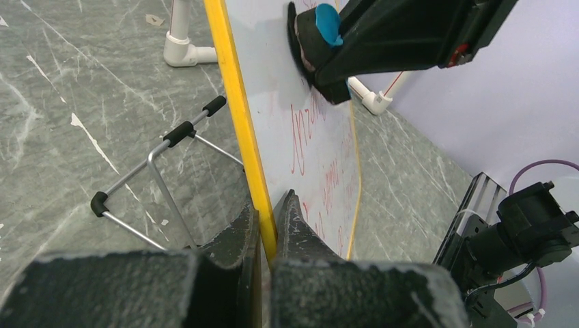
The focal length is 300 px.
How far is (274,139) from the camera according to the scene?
0.138 meters

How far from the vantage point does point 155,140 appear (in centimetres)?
36.5

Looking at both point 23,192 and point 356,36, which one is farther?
point 23,192

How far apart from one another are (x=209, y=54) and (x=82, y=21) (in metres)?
0.193

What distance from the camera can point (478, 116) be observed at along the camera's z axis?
64.3cm

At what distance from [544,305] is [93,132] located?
2.267 ft

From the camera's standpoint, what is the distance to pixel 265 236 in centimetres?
9.0

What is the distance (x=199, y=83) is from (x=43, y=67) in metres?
0.196

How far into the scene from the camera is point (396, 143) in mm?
607

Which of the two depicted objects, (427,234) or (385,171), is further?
(385,171)

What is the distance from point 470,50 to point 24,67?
469 mm

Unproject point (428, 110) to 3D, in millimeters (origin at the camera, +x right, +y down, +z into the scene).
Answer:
(333, -132, 700)

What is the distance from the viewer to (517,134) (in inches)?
24.18

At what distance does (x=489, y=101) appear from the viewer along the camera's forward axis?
618 millimetres

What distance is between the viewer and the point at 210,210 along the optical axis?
0.335m

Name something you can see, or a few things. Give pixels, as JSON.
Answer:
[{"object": "wire stand", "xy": [151, 160]}]

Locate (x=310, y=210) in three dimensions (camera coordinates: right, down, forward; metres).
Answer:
(0.013, 0.028, 0.184)

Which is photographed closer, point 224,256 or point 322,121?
point 224,256
